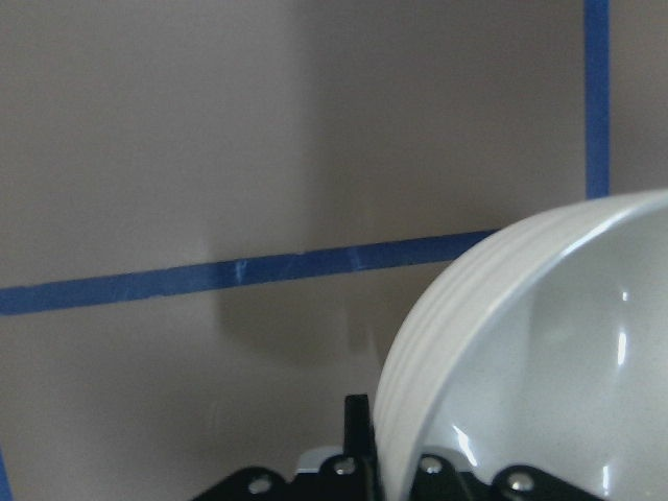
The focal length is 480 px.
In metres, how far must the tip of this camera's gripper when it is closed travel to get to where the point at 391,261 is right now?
0.060

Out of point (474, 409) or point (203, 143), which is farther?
point (474, 409)

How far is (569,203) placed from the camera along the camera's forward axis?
0.190 m

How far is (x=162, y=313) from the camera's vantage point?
0.179 m

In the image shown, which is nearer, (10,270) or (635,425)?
(10,270)

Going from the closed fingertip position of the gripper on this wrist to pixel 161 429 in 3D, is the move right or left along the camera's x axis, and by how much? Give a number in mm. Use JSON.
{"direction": "left", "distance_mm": 80}

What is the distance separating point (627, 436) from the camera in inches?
7.48

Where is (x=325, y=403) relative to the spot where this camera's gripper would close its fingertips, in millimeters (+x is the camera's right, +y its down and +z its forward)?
(-17, 3, 32)

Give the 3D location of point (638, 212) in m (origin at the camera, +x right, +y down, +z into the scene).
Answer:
(0.099, -0.013, 0.158)

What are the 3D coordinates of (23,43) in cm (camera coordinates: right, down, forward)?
(-10.2, -6.8, 15.7)

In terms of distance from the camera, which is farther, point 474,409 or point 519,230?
point 474,409

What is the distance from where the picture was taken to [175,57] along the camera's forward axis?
16.4 centimetres

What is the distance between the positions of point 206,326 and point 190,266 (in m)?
0.023

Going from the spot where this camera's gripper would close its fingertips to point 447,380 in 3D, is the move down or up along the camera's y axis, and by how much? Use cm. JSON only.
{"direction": "up", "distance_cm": 2.7}

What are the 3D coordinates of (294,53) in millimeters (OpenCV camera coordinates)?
(-15, -69, 168)

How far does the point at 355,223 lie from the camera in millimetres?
180

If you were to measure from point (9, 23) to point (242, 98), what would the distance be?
0.252ft

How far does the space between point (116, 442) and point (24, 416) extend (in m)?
0.034

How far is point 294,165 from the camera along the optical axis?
0.174 metres

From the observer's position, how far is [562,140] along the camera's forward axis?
0.185m

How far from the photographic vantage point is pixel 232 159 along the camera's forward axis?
0.172 m

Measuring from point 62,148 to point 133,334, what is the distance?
0.070m

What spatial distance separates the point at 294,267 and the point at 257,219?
23mm

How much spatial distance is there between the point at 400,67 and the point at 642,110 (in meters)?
0.097

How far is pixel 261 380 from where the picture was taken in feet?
0.616
